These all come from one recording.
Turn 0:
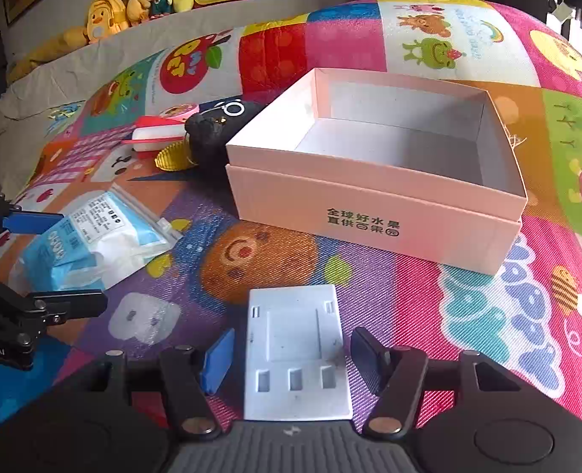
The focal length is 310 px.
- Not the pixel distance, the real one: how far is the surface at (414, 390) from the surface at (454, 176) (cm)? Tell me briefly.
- That's roughly 25.9 cm.
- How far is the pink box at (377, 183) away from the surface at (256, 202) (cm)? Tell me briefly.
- I get 8.9 cm.
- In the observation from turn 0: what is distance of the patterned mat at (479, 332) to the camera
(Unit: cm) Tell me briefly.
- 15.9 cm from the camera.
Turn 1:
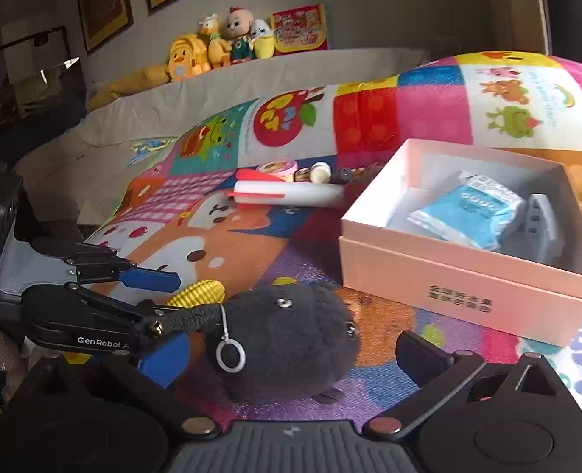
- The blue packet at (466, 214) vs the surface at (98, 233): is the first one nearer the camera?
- Yes.
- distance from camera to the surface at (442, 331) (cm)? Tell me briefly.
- Somewhere near 20.7 cm.
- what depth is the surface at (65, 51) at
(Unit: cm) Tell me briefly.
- The camera is 184.9 cm from the surface at (65, 51).
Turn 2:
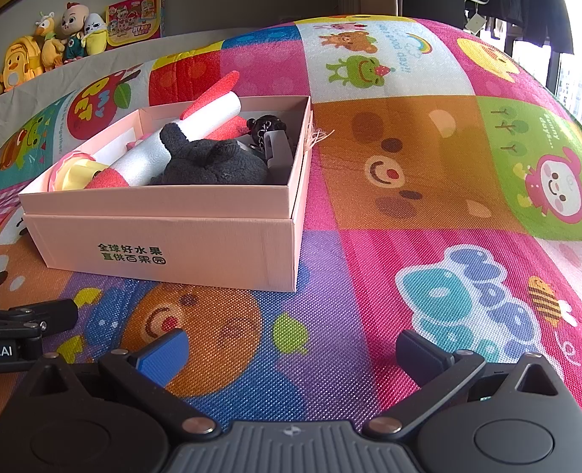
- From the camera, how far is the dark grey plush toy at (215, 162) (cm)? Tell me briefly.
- Close to 17.2 cm.
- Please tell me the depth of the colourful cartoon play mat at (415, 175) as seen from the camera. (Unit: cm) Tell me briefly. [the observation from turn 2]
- I'd say 31.5 cm.
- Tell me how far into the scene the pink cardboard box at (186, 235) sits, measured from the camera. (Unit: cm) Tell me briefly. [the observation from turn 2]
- 15.8 cm from the camera.
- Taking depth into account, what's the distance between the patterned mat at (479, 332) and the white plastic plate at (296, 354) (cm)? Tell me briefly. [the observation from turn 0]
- That's roughly 11.5 cm.
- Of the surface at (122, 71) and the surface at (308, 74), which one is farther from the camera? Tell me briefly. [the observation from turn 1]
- That would be the surface at (122, 71).
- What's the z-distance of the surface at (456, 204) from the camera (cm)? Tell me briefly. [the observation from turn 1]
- The surface at (456, 204) sits about 26.7 cm away.
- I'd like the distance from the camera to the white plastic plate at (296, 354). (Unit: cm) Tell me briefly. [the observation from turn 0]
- I'd say 12.9 cm.
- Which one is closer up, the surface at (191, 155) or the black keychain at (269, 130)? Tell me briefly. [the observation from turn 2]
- The surface at (191, 155) sits closer.
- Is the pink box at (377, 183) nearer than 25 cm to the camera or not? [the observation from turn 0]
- Yes.
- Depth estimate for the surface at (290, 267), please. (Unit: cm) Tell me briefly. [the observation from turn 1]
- It's about 30.4 cm away.
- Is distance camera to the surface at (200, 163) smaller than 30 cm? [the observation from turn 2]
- Yes.
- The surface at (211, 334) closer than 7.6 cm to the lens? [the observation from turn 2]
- No.
